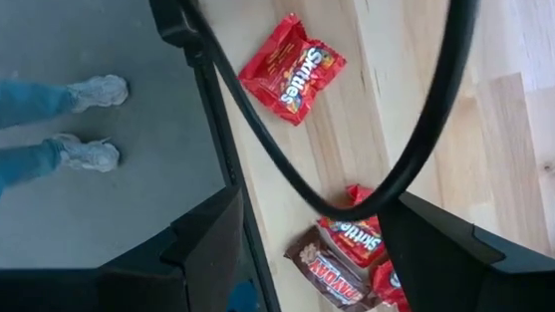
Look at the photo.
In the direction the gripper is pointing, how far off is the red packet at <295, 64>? 19.9 centimetres
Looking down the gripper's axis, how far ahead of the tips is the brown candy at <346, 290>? 14.4 centimetres
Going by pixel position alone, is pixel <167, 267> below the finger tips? yes
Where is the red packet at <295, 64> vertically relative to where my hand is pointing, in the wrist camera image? 2.4 centimetres up
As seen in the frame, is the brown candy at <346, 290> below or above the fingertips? below
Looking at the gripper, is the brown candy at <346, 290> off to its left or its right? right
